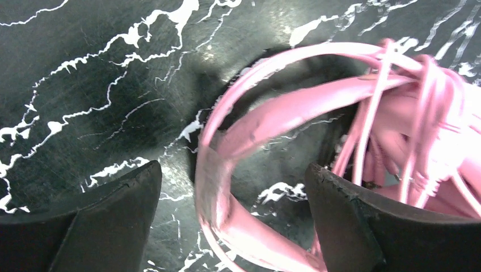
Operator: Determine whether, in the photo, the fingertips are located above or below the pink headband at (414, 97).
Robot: Below.
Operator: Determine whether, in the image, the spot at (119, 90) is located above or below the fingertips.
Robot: Above.
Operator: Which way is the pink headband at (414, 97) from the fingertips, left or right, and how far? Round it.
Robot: 4 in to the right.
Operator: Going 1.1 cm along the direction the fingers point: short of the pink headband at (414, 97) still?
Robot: Yes.
